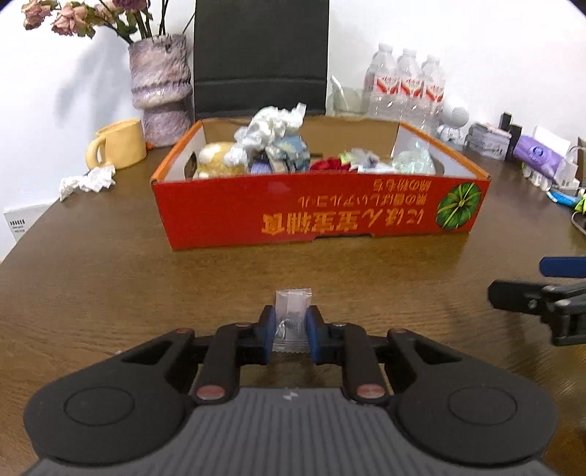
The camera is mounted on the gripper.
What depth does the camera see pixel (221, 139) at? Give it in centimetres. Round it.

Approximately 39 cm.

What's the distance between pixel (473, 133) and pixel (256, 203)? Give it in centimetres. Round it.

About 71 cm.

Depth check: is pixel (116, 334) in front of pixel (473, 133) from the camera's point of view? (Y/N)

Y

Give me the range from the camera to pixel (171, 100). Give it in centimetres. Round it.

About 45 cm from the camera.

What is the depth value of pixel (256, 203)? Give it in centimetres. Round it.

I'd say 22 cm.

Along the viewing direction, how far away is pixel (65, 272)? Give it in centimetres. Round it.

Depth: 21 cm.

